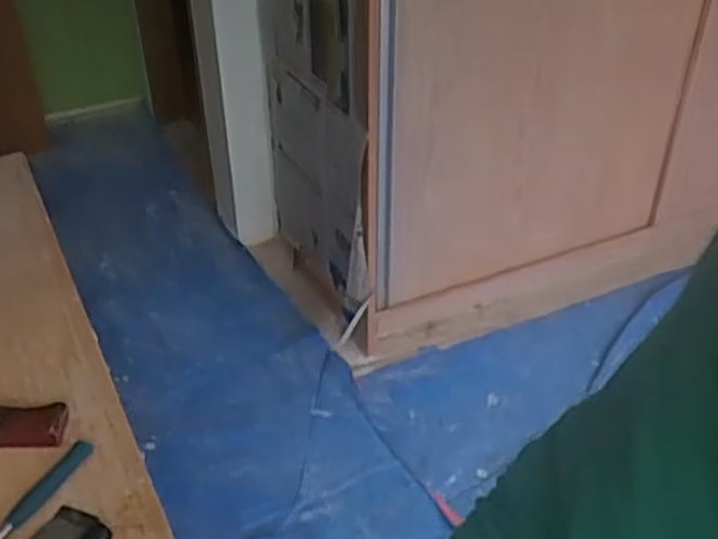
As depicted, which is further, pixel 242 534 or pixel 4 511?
pixel 242 534

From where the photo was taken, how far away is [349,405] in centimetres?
185.9

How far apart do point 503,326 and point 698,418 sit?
1889 millimetres

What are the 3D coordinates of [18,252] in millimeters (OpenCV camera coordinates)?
(-549, -27, 1283)

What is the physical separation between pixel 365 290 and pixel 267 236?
54.9cm

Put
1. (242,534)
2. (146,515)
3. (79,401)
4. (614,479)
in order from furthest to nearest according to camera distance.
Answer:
(242,534), (79,401), (146,515), (614,479)

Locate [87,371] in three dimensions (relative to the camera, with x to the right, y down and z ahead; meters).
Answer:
(-0.351, 0.132, 1.033)

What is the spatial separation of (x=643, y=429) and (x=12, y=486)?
32.25 inches

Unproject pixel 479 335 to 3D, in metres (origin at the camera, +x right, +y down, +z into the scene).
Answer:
(0.294, 0.163, 2.023)

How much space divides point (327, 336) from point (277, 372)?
0.165 meters

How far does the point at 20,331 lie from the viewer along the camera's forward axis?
3.629 feet

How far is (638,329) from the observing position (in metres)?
2.004

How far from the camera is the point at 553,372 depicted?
187.6 cm

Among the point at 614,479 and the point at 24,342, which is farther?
the point at 24,342

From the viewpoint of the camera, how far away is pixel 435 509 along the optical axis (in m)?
1.616

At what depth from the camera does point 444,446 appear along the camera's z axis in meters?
1.715

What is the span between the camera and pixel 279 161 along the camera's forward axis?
216.8 cm

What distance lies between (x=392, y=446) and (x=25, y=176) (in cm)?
91.8

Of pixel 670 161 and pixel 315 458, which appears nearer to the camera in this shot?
pixel 315 458

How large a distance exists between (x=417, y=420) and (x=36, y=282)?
89.5 centimetres

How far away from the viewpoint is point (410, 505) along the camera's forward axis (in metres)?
1.628

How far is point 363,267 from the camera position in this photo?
181.1 centimetres

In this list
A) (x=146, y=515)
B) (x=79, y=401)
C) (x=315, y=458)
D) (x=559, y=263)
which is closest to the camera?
(x=146, y=515)
